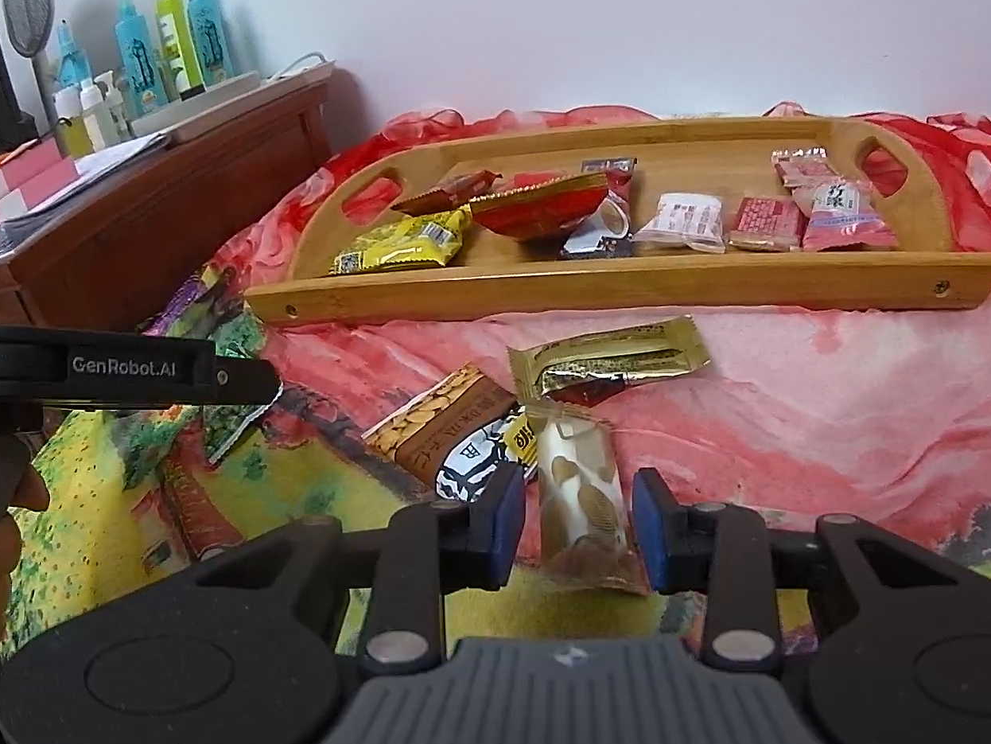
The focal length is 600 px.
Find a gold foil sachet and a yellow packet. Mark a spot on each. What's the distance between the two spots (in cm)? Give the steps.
Gold foil sachet: at (612, 360), depth ≈ 23.2 cm
Yellow packet: at (405, 241), depth ≈ 30.9 cm
Offset in the image plane ≈ 12.1 cm
Depth offset = 30.9 - 23.2 = 7.7 cm
Straight-line distance = sqrt(offset in the image plane^2 + depth offset^2) = sqrt(12.1^2 + 7.7^2) = 14.3 cm
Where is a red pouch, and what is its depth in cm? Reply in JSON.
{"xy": [541, 208], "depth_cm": 27.6}
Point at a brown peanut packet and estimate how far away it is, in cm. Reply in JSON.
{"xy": [441, 424], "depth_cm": 21.6}
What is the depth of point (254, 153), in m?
0.572
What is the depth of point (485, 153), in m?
0.491
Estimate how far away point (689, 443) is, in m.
0.202
